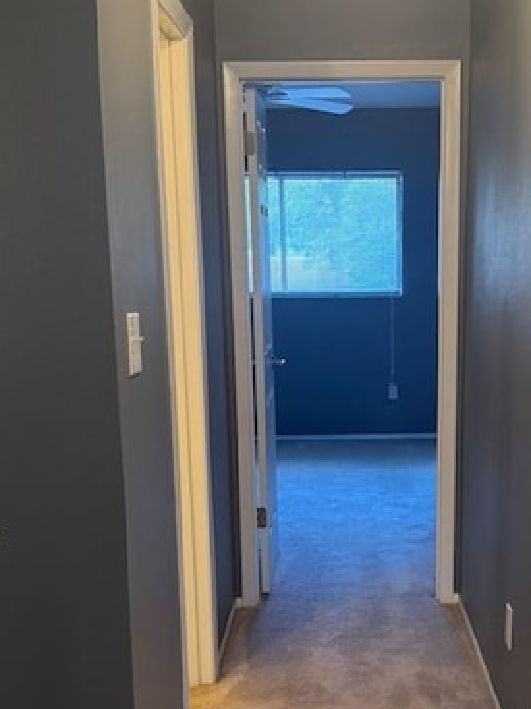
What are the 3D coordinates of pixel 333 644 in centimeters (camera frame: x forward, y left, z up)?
(404, -25, -109)

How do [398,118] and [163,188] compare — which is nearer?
[163,188]

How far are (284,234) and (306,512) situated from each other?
2928 mm

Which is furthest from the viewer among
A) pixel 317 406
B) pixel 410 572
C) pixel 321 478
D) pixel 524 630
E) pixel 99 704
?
pixel 317 406

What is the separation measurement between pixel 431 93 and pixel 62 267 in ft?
19.9

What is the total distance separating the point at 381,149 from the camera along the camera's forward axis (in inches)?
333

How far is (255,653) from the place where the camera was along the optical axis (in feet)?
13.1

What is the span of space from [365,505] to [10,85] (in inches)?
182

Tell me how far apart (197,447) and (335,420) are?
17.2ft

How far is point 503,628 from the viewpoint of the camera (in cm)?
320

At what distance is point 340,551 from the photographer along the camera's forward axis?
544 cm

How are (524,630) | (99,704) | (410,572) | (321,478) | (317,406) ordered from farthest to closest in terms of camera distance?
(317,406) > (321,478) > (410,572) > (524,630) > (99,704)

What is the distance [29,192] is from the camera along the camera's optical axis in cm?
224

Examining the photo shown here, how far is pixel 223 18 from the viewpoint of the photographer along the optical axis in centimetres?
436

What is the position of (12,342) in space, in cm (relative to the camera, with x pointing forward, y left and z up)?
(226, 49, 1)

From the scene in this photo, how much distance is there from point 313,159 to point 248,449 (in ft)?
14.5

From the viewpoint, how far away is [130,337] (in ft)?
7.93

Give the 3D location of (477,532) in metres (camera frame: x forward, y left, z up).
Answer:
(3.84, -0.76, -0.63)

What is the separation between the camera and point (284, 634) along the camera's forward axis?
419 cm

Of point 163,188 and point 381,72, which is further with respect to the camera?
point 381,72

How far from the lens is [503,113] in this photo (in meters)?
3.40

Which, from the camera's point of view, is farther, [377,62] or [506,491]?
[377,62]

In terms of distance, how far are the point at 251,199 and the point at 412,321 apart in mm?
4273
